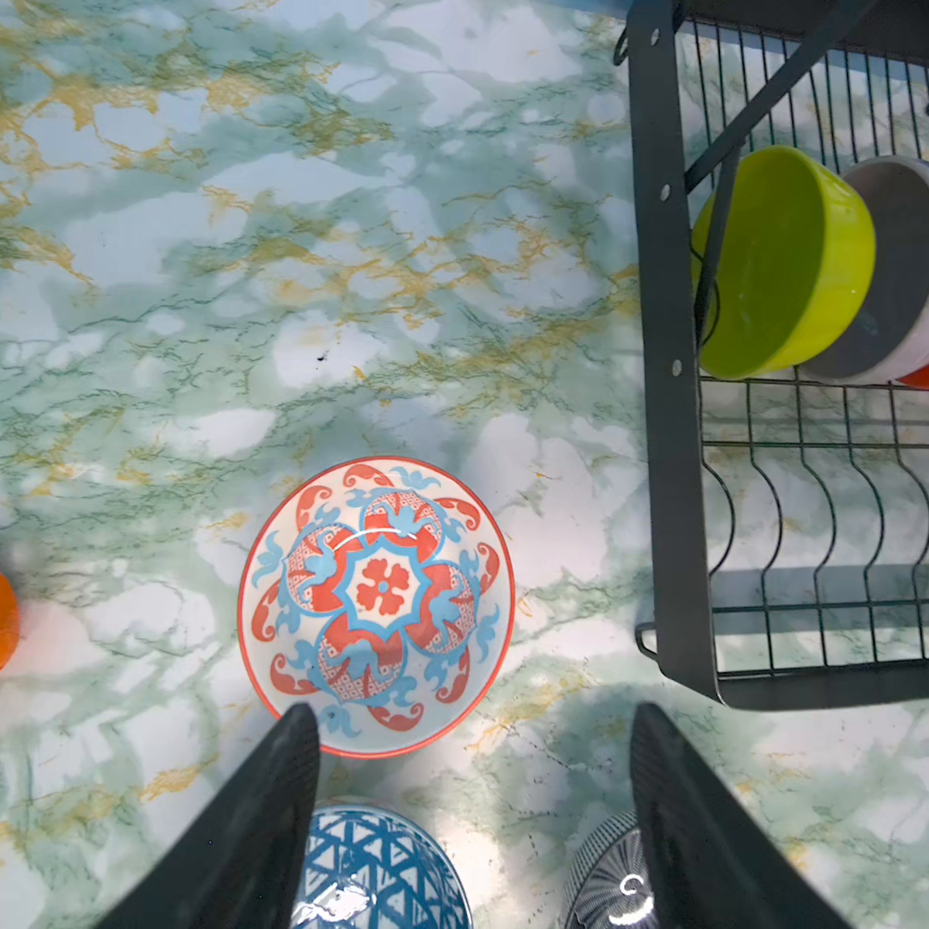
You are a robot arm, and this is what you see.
Input: Which way along the left-right axis of the frame is the hand from the red-and-blue floral ceramic bowl @ (x=375, y=585)?
Output: right
Input: To bring the dish rack @ (x=897, y=536) to the red-and-blue floral ceramic bowl @ (x=375, y=585), is the motion to the right or to the left in the image?
Output: left
